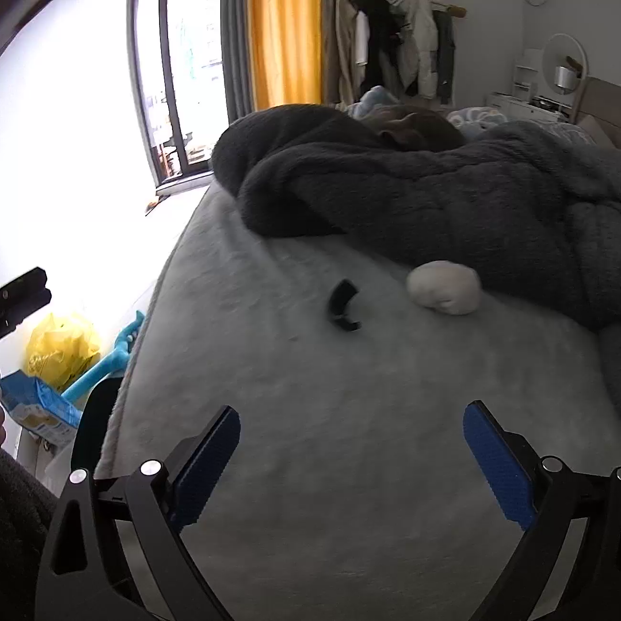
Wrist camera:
If the camera turned toward the pale wad and badly overshot, from which edge of the view would the pale wad leave, right or left? Return JSON.
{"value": "left"}
Reading the photo left to right like a line of English text, do you come to the pale wad after or before the photo's centre? Return JSON.
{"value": "after"}
